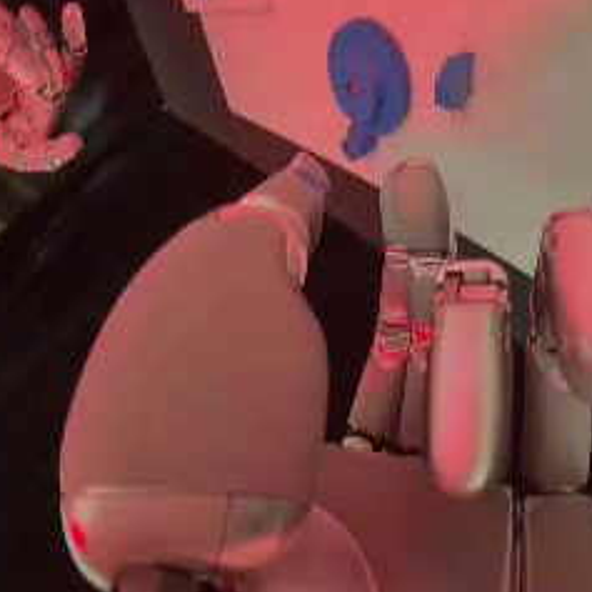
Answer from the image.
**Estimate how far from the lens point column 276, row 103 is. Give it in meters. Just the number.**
0.306

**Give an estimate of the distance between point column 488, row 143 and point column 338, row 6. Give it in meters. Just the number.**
0.114

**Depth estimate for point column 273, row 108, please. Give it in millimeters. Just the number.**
316

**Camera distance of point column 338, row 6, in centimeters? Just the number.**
17.8

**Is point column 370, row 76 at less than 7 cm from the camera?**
No

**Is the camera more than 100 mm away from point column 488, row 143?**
Yes

